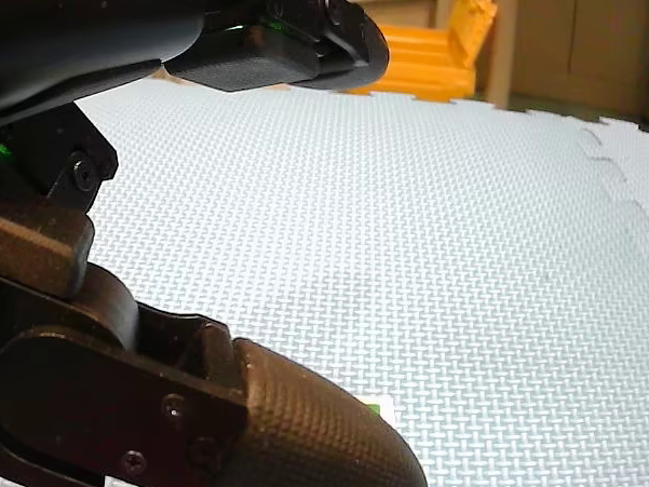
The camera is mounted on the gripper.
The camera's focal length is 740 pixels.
In terms of depth, which comes first from the camera: the surface at (618, 440) or the surface at (321, 98)?
the surface at (618, 440)

Please determine how far apart the surface at (643, 156) and the surface at (440, 92) are. Measure in centimeters.
124 cm

Camera distance of the surface at (643, 156) in centimeters?
45 cm

How much larger is the depth of the surface at (440, 92) than that of the surface at (450, 462) in centimeters?
145 cm

I need to know: is the surface at (636, 272) nearer the camera than the surface at (95, 384) is?
no

